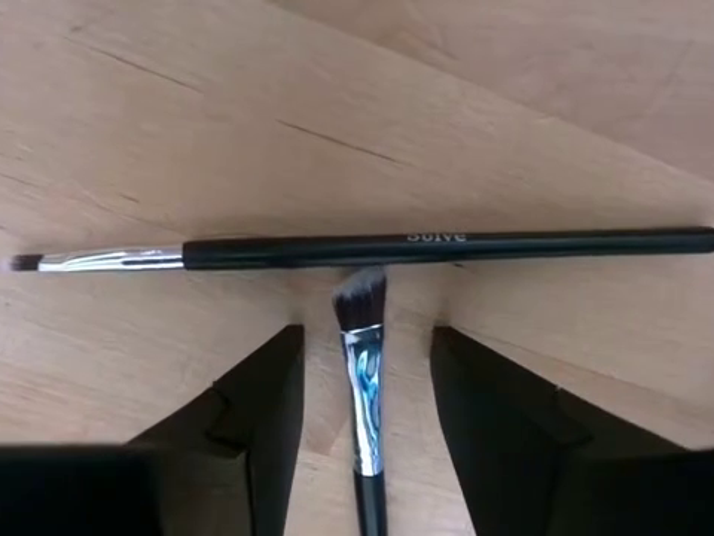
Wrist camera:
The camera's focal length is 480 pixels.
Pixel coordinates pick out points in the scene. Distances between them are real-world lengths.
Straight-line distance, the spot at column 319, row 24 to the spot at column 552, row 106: 44 mm.
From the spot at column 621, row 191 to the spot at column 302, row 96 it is 64 mm.
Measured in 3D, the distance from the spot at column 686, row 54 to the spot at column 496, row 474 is 78 mm.
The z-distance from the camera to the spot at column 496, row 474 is 76 mm.
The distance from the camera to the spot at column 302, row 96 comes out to 87 mm.
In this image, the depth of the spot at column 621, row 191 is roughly 97 mm.
